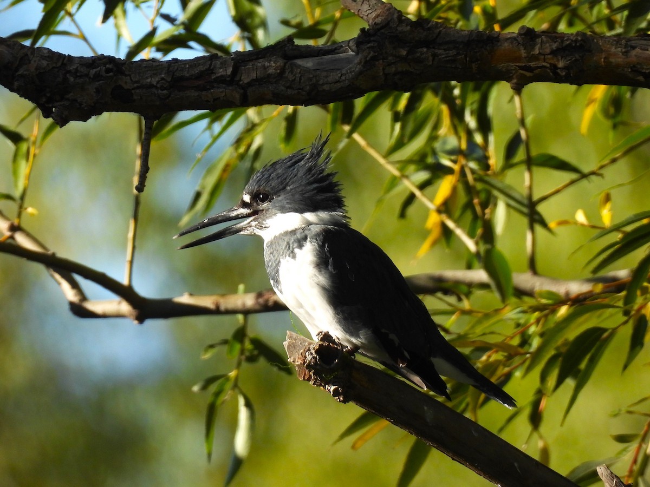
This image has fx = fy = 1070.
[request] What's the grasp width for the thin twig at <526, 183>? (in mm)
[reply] It measures about 6 millimetres.
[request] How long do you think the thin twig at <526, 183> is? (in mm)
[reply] It's about 150 millimetres long.
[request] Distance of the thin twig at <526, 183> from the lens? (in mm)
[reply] 879 millimetres, roughly.
